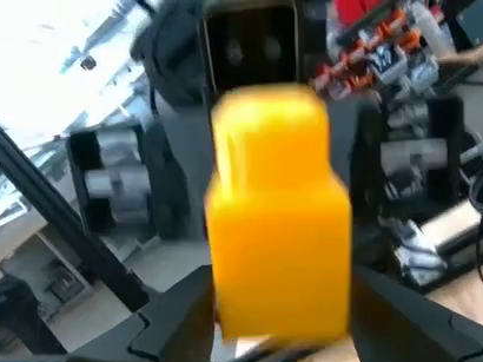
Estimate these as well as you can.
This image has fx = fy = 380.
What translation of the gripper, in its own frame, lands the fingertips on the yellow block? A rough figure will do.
Left 2 mm, up 29 mm, back 16 mm.
